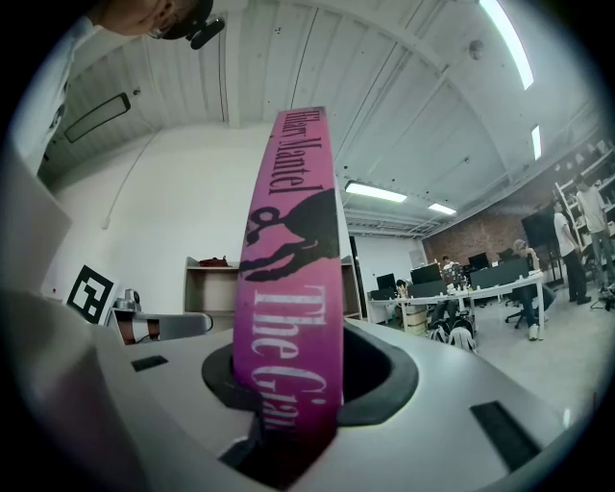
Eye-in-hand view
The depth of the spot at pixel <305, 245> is 75 millimeters.
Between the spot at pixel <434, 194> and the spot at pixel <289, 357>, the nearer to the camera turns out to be the spot at pixel <289, 357>.
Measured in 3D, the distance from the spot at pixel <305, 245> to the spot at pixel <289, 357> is 56 millimeters.
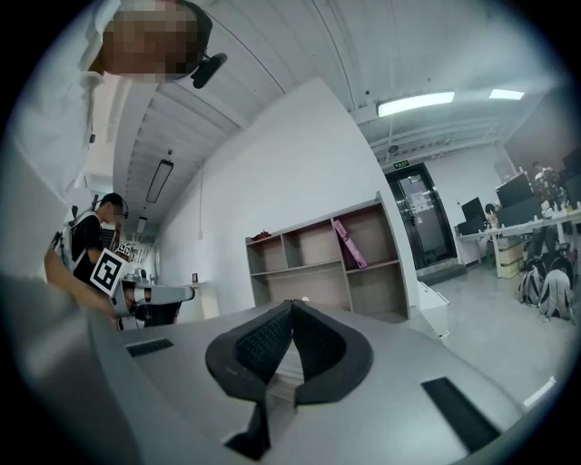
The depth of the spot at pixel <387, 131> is 1662 millimeters.
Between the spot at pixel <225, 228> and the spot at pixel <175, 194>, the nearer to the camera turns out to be the spot at pixel <225, 228>.
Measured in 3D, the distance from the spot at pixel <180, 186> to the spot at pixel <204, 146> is 1086 millimeters.
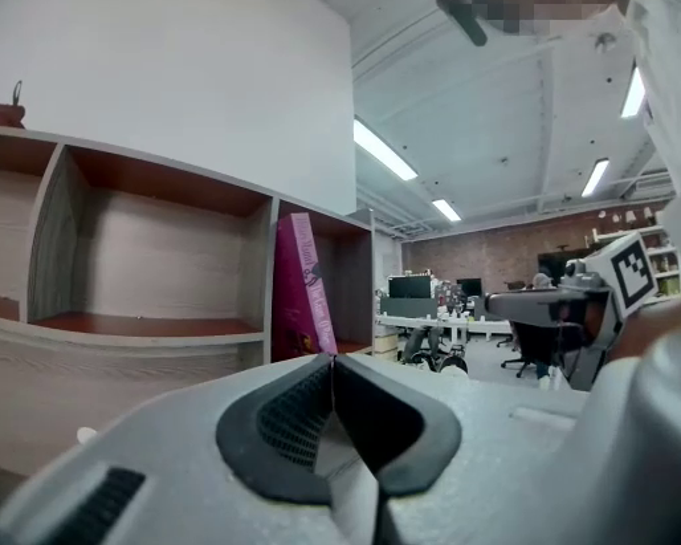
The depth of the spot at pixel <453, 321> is 2133 millimeters.
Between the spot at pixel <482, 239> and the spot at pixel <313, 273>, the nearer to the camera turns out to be the spot at pixel <313, 273>.
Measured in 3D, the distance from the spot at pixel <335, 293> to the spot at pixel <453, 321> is 2133 millimeters.
